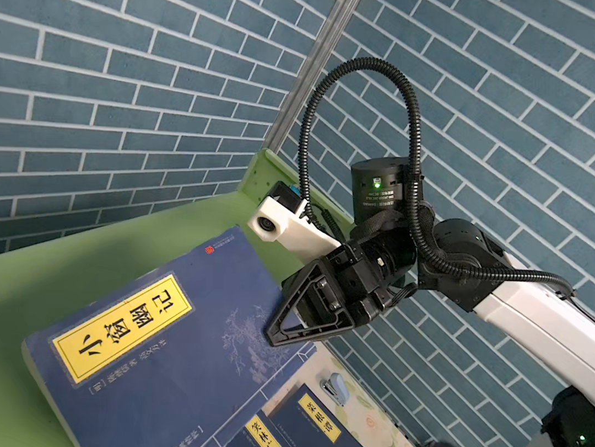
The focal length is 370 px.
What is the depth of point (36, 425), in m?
0.245
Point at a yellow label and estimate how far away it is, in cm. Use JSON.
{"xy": [104, 338], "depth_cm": 23.9}
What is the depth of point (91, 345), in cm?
23.4
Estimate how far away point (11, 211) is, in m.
0.591
